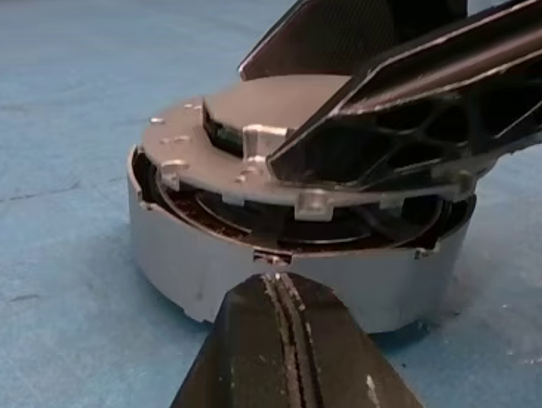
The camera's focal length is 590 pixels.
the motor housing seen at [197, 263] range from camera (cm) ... 13.1
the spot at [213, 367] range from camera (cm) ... 7.3
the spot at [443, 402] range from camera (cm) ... 13.4
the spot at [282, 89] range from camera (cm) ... 16.4
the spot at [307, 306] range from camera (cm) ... 8.4
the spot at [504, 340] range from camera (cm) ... 15.5
